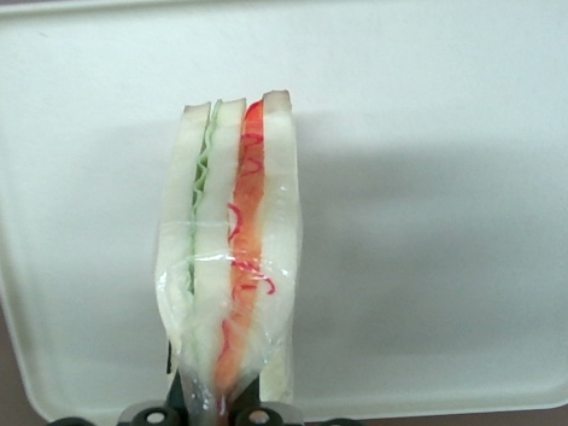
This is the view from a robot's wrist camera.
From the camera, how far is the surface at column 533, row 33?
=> Roughly 25.8 cm.
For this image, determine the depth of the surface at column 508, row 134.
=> Roughly 27.3 cm.
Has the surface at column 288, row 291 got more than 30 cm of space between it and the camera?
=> No.
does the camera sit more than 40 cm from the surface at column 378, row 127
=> No.
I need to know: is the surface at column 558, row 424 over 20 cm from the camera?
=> Yes.
